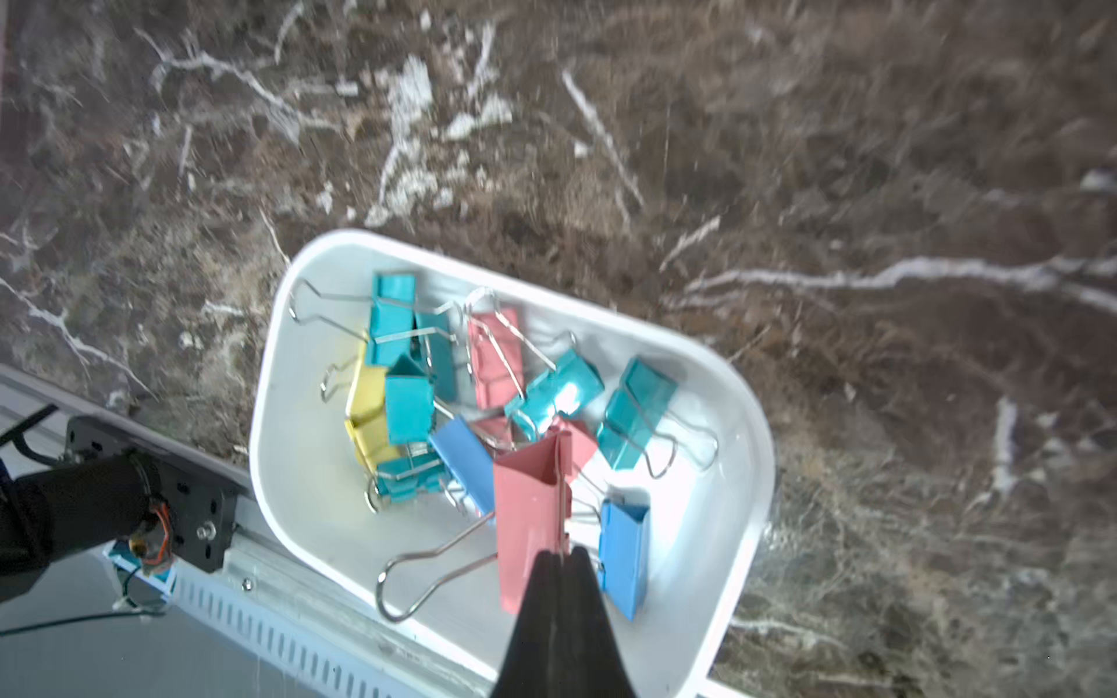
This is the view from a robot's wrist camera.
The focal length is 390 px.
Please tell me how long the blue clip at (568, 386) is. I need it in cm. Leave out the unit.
5.0
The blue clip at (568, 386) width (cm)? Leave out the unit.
2.7
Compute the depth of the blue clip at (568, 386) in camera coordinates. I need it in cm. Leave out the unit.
20.6
